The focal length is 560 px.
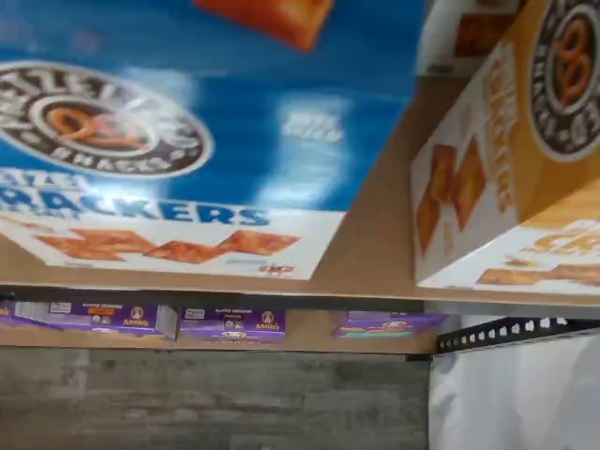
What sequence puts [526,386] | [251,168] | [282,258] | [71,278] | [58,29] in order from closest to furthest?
1. [58,29]
2. [251,168]
3. [282,258]
4. [71,278]
5. [526,386]

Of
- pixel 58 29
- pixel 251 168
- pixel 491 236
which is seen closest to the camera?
pixel 58 29

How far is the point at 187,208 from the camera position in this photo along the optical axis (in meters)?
0.190

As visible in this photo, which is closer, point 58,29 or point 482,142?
point 58,29

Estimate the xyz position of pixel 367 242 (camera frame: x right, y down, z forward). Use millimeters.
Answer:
(34, 4, 321)

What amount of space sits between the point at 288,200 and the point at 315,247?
0.063 meters

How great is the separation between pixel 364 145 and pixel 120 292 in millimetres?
238

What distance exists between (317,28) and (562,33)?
0.319ft

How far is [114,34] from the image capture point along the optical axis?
11.0 centimetres

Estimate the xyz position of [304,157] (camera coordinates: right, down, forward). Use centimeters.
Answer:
(-0.1, -2.0, 14.4)

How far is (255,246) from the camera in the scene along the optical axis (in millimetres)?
235

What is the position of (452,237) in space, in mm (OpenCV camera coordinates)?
(65, 1, 256)

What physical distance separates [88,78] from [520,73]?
145 mm

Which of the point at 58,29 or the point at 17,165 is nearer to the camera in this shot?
the point at 58,29

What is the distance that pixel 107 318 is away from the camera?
29.15 inches

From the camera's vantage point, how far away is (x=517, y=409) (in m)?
0.885

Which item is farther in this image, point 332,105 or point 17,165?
point 17,165

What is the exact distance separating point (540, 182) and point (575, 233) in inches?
1.15

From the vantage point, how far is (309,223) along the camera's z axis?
202 millimetres

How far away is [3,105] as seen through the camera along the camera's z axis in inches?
5.22

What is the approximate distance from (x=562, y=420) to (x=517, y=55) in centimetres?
71.3

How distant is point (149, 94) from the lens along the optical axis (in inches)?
4.80

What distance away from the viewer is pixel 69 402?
968mm
